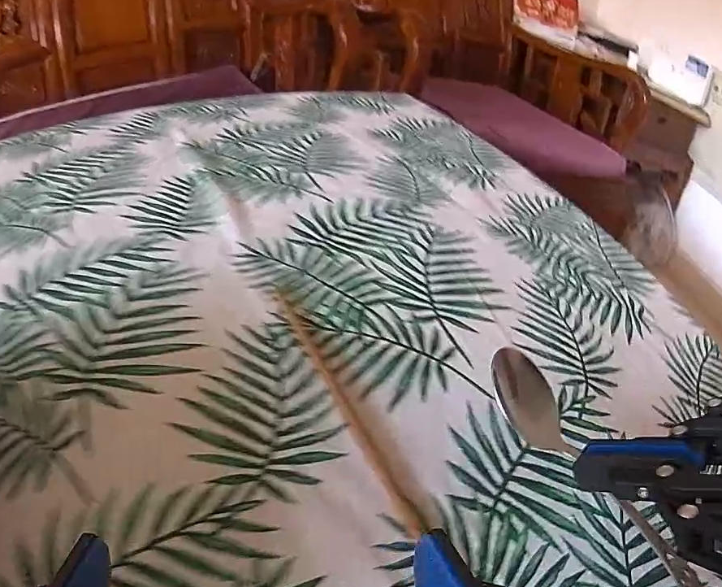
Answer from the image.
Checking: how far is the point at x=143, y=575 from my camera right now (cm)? 15.1 centimetres.
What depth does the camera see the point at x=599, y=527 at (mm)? Somewhere near 203 millimetres.
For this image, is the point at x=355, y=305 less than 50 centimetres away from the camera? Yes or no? Yes.
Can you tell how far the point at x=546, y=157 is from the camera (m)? It's roughly 0.956 metres from the lens.
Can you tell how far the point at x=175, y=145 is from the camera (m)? I'd say 0.462 metres.
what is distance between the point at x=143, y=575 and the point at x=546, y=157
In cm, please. Straight line: 100.8 centimetres.
